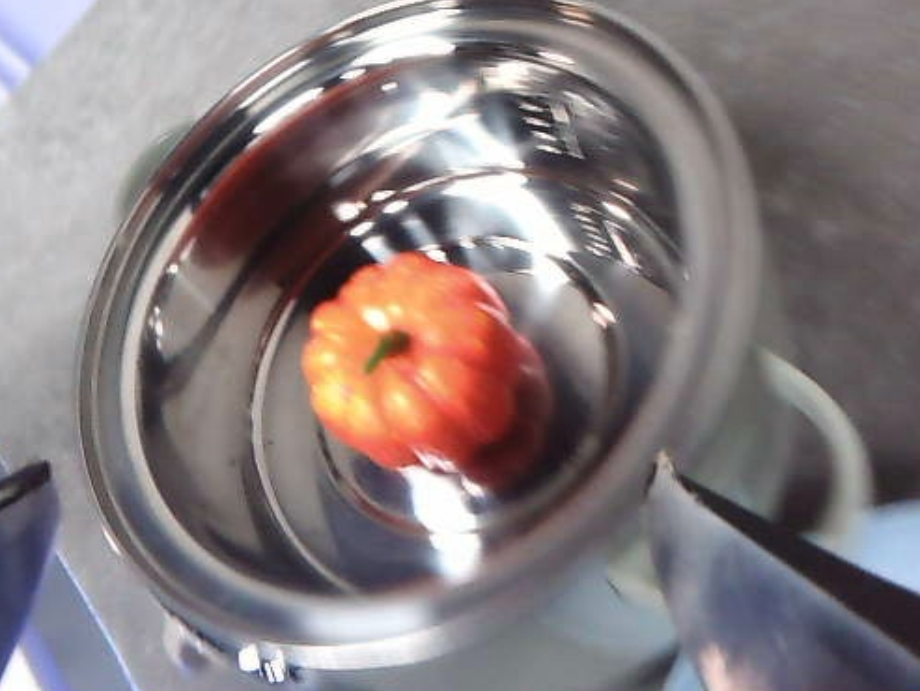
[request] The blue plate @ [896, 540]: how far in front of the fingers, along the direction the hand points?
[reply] 11.5 centimetres
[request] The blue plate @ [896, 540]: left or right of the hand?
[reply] right
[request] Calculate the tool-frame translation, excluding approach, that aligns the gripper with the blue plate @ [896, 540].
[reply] 17.7 centimetres to the right; 9.3 centimetres down
